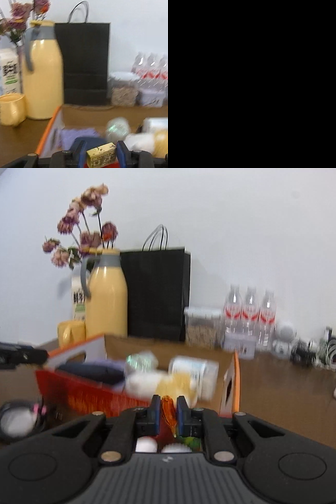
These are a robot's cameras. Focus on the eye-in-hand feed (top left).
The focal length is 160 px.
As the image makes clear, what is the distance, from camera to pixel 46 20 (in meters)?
0.46

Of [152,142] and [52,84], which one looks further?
[52,84]

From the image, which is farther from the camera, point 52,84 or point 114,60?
point 114,60

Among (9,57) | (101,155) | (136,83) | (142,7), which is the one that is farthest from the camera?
(142,7)

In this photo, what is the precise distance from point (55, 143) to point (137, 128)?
0.779 feet

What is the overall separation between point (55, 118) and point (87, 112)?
0.335ft

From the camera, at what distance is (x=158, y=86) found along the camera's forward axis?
2.208ft

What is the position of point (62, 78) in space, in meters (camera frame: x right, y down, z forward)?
(-0.073, -0.017, 0.530)

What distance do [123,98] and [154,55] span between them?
27.4 cm

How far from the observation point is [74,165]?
91 mm

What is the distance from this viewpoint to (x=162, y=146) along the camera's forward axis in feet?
0.84

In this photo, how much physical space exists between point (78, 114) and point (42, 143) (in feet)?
0.63

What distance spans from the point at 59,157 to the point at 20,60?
1.799ft

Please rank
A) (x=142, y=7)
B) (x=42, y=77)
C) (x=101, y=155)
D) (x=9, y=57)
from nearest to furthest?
1. (x=101, y=155)
2. (x=42, y=77)
3. (x=9, y=57)
4. (x=142, y=7)

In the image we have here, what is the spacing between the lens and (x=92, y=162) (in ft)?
0.41

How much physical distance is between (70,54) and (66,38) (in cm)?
6.2

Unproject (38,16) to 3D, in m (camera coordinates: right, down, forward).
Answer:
(-0.168, -0.249, 0.527)

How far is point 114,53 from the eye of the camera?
70.0 centimetres

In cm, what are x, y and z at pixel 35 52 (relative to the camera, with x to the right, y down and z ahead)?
(-14.6, -9.6, 45.2)

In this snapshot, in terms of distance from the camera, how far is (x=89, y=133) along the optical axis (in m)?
0.39

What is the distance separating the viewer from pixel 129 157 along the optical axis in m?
0.10

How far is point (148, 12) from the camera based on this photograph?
65.4cm

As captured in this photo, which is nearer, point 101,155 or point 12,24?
point 101,155
